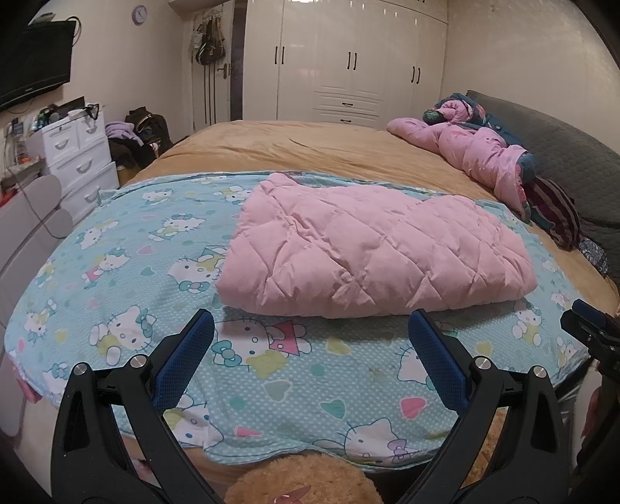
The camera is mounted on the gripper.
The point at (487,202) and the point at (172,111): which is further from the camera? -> The point at (172,111).
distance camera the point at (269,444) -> 0.172 m.
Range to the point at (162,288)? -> 0.312 m.
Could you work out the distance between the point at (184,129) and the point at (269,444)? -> 3.641 m.
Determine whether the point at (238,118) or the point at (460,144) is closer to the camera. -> The point at (460,144).
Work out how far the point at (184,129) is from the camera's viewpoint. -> 2.767 m.
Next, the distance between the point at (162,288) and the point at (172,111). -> 3.100 m.
